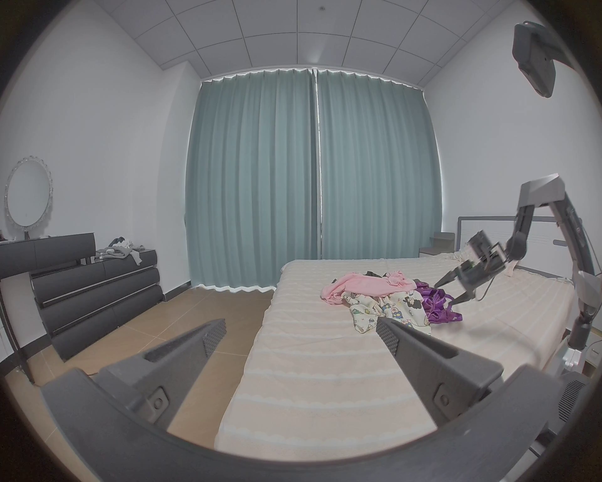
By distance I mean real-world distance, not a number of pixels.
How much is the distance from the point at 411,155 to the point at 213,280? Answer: 2.94 m
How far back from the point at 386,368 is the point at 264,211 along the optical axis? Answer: 1.46 m
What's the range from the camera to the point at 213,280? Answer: 1.83 m
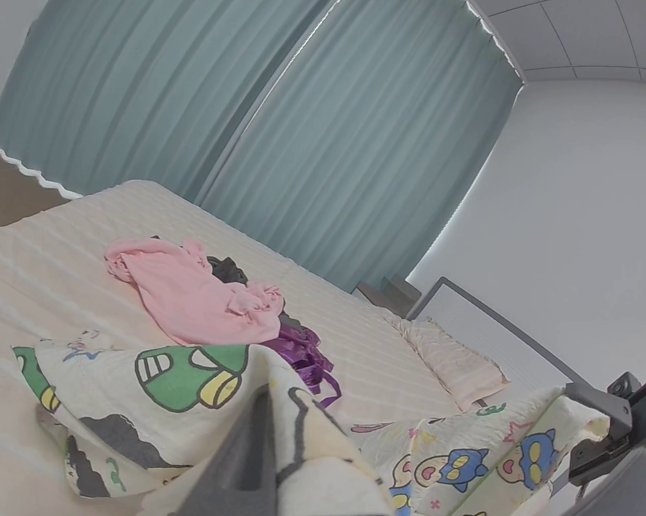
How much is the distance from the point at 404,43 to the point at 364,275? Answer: 1.72 m
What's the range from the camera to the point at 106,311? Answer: 0.33 m
